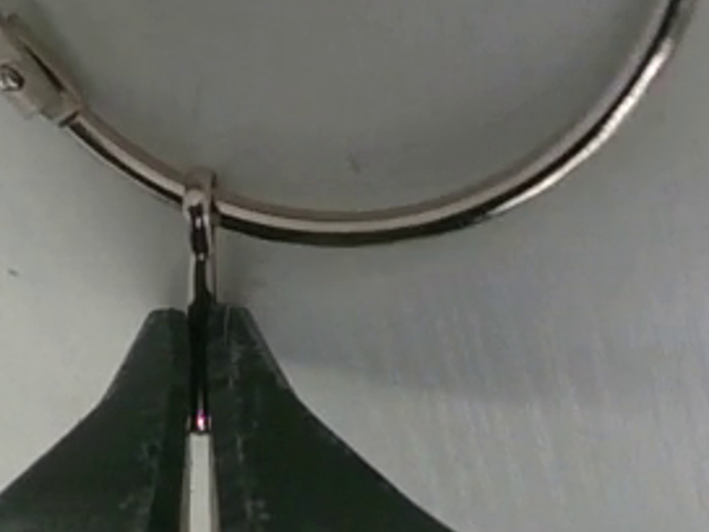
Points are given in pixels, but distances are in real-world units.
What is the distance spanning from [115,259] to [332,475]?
0.224ft

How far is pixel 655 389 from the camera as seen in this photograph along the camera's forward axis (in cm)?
13.7

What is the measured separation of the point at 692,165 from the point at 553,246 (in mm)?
18

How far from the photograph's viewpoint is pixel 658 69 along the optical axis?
114 millimetres

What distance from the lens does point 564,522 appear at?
153mm

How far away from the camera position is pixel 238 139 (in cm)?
13.3

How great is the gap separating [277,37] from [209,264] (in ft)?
0.110

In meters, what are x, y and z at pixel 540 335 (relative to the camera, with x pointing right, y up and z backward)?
(0.021, -0.008, -0.137)

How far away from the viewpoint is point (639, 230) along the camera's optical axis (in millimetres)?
125

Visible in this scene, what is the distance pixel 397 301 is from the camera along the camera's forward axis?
14.0 centimetres

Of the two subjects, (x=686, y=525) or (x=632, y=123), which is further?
(x=686, y=525)

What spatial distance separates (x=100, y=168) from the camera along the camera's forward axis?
0.463 feet

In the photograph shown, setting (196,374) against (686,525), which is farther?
(686,525)

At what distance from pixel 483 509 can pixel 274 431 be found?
0.064m

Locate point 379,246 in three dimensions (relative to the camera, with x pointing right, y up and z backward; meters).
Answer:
(0.003, 0.002, -0.136)

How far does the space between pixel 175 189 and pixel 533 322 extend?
45 millimetres

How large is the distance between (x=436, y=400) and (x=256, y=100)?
0.046 metres

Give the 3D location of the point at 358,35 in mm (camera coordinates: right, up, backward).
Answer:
(0, 25, -121)

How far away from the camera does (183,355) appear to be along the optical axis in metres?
0.122

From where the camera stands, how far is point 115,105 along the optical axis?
13.5cm
